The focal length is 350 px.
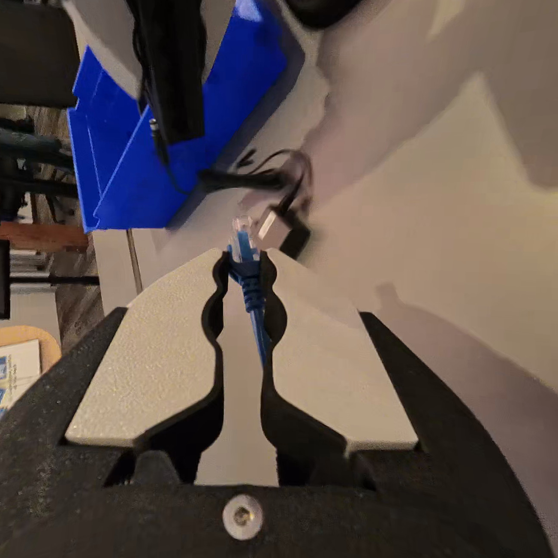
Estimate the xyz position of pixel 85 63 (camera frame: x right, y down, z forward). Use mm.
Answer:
(-251, -275, 415)

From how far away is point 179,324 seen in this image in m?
0.088

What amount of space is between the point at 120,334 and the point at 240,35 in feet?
0.885

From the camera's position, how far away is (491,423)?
0.663ft

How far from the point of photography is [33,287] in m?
3.715

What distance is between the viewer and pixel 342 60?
0.887 feet

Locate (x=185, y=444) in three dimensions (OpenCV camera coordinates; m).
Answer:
(-0.020, 0.033, 0.069)

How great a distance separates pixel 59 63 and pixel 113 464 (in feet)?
4.561

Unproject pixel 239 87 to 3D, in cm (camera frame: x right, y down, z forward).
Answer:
(-3.8, -17.2, 30.6)

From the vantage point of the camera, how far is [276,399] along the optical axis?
7.2cm

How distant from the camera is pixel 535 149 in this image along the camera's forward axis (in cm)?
19.0

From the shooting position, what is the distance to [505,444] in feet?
0.648

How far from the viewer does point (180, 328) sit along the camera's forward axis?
0.284 feet

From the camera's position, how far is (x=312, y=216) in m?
0.289
